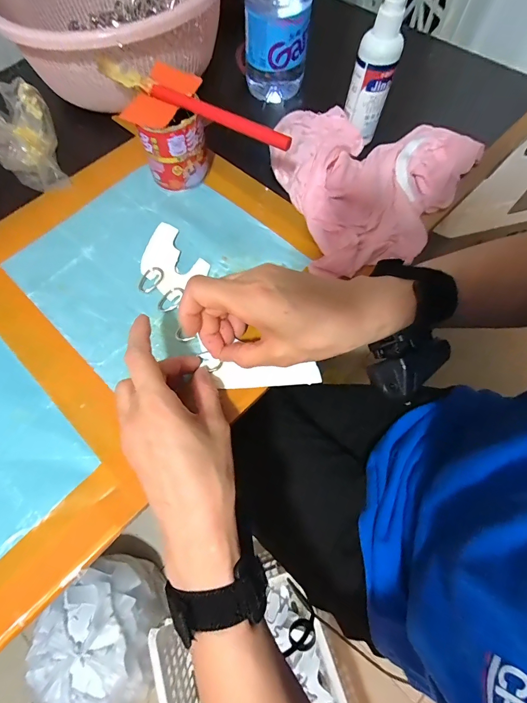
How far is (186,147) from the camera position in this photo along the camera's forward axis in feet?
1.104

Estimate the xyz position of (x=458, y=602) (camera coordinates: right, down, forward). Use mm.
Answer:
(127, 168, 234)

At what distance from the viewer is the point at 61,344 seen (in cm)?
29.6

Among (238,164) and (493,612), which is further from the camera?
(238,164)

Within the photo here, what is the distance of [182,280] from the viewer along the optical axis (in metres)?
0.325

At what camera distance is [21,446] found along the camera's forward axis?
0.852ft

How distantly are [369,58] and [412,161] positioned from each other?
10.1 cm

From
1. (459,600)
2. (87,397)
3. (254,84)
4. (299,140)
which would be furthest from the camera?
(254,84)

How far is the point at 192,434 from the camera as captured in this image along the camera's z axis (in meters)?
0.209

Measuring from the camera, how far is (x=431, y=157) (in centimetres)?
38.2

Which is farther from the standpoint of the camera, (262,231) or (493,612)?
(262,231)

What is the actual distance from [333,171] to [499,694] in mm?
396

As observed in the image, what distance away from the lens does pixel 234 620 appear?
18.5 cm

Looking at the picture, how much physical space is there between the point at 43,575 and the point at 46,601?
0.017 m

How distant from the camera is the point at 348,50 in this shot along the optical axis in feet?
2.015

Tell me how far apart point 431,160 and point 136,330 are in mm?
352

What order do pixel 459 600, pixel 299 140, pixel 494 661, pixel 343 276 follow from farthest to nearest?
1. pixel 299 140
2. pixel 343 276
3. pixel 459 600
4. pixel 494 661

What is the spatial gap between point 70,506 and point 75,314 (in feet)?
0.562

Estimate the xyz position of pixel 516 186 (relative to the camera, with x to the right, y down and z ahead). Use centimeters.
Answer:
(49.9, -33.1, 75.3)

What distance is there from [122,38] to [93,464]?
410 millimetres

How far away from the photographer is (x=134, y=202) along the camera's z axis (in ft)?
1.194

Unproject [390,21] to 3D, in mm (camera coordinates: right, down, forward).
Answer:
(107, -290, 323)

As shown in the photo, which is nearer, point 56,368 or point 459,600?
point 459,600
